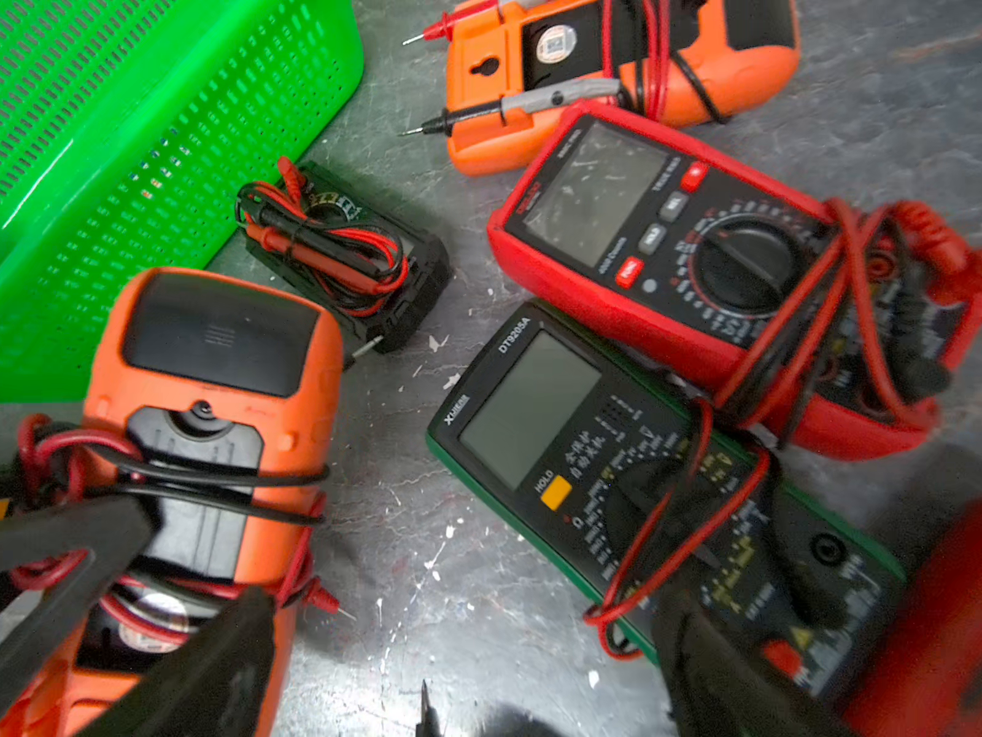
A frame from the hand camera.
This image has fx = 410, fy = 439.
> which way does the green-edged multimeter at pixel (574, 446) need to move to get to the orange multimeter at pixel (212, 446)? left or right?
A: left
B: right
A
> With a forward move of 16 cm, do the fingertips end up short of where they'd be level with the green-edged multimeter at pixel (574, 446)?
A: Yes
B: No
B
